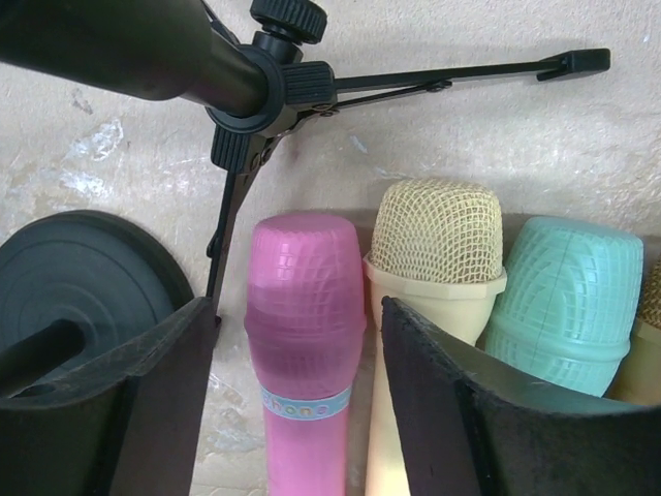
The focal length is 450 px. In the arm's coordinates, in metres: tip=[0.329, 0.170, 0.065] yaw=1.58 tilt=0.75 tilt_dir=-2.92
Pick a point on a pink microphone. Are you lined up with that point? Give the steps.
Pink microphone: pixel (305, 258)
Going straight down, the gripper lands at: (298, 328)
Gap right in the picture ≈ 0.002 m
Gap up in the picture ≈ 0.024 m
Picture right, in the arm's axes = (cos(yaw), sin(yaw)) = (cos(1.58), sin(1.58)) = (-0.009, 1.000)
Picture up, in the arm's axes = (-sin(yaw), cos(yaw)) = (-1.000, -0.009)
Move = gap right × picture right + gap up × picture up = 0.002 × (-0.009, 1.000) + 0.024 × (-1.000, -0.009) = (-0.024, 0.002) m
Goal = tip + move = (0.329, 0.170) + (-0.024, 0.002) = (0.305, 0.172) m
Length of the move = √((-0.024)² + 0.002²) = 0.024 m
Lined up (within 0.02 m)? 0.024 ≥ 0.02, so no
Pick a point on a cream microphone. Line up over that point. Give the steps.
Cream microphone: pixel (435, 248)
Going straight down, the gripper lands at: (298, 328)
Gap right in the picture ≈ 0.045 m
Gap up in the picture ≈ 0.029 m
Picture right, in the arm's axes = (cos(yaw), sin(yaw)) = (cos(1.58), sin(1.58)) = (-0.009, 1.000)
Picture up, in the arm's axes = (-sin(yaw), cos(yaw)) = (-1.000, -0.009)
Move = gap right × picture right + gap up × picture up = 0.045 × (-0.009, 1.000) + 0.029 × (-1.000, -0.009) = (-0.029, 0.045) m
Goal = tip + move = (0.329, 0.170) + (-0.029, 0.045) = (0.300, 0.215) m
Length of the move = √((-0.029)² + 0.045²) = 0.054 m
Already lined up (within 0.02 m)? 0.054 ≥ 0.02, so no
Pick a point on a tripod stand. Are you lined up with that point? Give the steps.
Tripod stand: pixel (252, 103)
Going straight down, the gripper lands at: (298, 328)
Gap right in the picture ≈ -0.003 m
Gap up in the picture ≈ 0.065 m
Picture right, in the arm's axes = (cos(yaw), sin(yaw)) = (cos(1.58), sin(1.58)) = (-0.009, 1.000)
Picture up, in the arm's axes = (-sin(yaw), cos(yaw)) = (-1.000, -0.009)
Move = gap right × picture right + gap up × picture up = -0.003 × (-0.009, 1.000) + 0.065 × (-1.000, -0.009) = (-0.065, -0.004) m
Goal = tip + move = (0.329, 0.170) + (-0.065, -0.004) = (0.264, 0.166) m
Length of the move = √((-0.065)² + (-0.004)²) = 0.065 m
Lined up (within 0.02 m)? 0.065 ≥ 0.02, so no
